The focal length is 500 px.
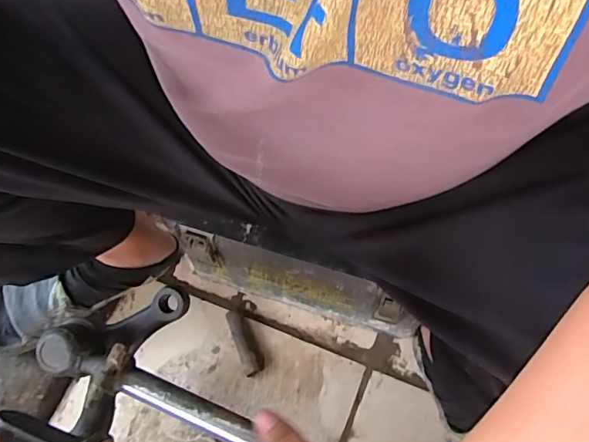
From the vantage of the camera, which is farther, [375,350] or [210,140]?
[375,350]

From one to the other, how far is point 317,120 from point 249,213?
0.220 meters

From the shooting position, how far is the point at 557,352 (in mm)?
251

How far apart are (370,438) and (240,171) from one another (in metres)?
0.461

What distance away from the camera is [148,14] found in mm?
251

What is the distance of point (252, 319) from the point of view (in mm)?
773

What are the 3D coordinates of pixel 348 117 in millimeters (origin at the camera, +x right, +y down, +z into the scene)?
(31, -59, 287)

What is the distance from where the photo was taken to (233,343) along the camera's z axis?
75.5 cm

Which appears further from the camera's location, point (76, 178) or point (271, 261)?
point (271, 261)

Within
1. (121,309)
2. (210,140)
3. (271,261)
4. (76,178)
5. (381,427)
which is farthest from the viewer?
(121,309)

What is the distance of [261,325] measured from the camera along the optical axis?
2.528ft

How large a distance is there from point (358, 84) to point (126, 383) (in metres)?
0.286

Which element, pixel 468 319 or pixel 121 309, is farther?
pixel 121 309

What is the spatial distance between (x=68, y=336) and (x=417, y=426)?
496 millimetres

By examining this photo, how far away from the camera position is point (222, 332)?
76.4 cm

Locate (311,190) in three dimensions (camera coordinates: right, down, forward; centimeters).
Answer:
(1.3, -2.3, 38.9)

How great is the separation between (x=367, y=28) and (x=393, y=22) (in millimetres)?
14

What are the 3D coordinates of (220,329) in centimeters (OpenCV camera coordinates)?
(-11.3, 16.8, 76.6)

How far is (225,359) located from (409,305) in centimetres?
39.9

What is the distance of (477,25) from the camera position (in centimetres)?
19.7

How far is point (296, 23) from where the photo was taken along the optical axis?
0.232m

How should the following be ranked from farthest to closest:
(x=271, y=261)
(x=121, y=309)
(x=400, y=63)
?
(x=121, y=309) > (x=271, y=261) > (x=400, y=63)

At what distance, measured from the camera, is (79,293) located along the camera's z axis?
702mm
